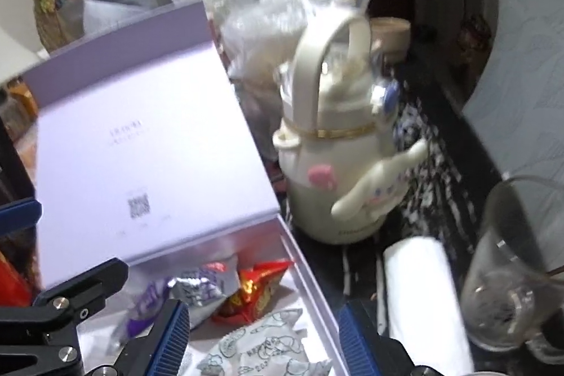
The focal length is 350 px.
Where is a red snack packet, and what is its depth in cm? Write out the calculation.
Pixel: (260, 281)
Endpoints: (231, 325), (268, 262)
Span in pixels = √((268 − 231)² + (325 − 262)²) = 73 px
True span ≈ 5.6 cm
Depth = focal length × true span / span in pixels = 350 × 5.6 / 73 = 26.8 cm
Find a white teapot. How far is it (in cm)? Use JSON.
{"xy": [344, 169], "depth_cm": 24.1}
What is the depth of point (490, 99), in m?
0.625
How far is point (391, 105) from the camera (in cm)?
22.4
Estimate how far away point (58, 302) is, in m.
0.117
